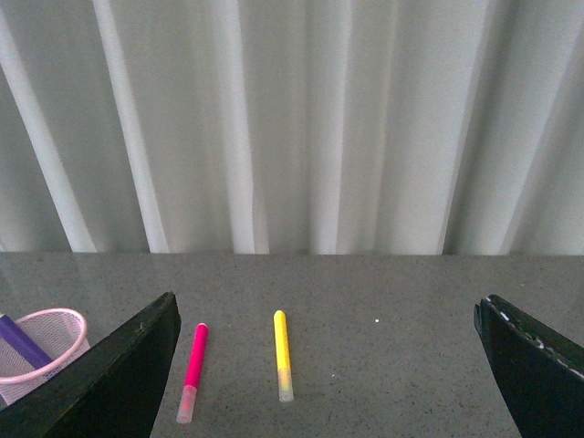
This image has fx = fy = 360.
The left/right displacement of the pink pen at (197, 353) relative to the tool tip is 0.12 m left.
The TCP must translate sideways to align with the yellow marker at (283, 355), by 0.02 m left.
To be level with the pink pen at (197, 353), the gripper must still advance 0.22 m.
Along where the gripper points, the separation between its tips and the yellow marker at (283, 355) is 0.22 m.
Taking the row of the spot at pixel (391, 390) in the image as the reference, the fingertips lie above it.
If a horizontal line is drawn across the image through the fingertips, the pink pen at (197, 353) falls below it.
